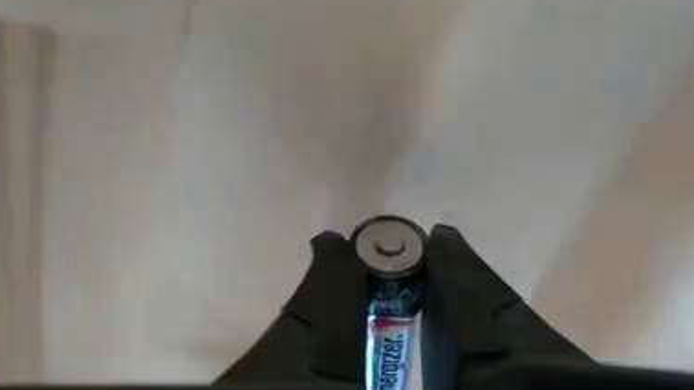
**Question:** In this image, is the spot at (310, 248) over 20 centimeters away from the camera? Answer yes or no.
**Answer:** No.

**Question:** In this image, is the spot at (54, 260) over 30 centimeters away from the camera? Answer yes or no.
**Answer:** No.

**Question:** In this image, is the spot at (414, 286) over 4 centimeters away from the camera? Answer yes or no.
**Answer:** Yes.

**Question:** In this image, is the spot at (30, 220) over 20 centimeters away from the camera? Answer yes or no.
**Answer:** No.

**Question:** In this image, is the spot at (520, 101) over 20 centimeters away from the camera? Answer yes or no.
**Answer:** No.

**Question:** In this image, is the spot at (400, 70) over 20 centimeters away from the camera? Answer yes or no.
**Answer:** No.

